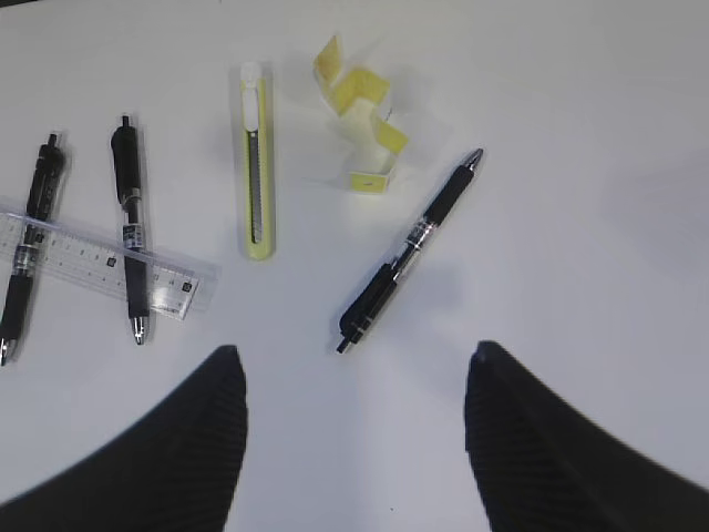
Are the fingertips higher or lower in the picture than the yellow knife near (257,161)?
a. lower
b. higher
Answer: a
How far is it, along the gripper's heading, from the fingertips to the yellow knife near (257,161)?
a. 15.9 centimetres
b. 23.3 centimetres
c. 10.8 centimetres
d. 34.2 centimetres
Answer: b
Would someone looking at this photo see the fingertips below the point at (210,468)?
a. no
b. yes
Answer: a
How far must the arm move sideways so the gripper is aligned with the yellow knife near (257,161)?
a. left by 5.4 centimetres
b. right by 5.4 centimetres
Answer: a
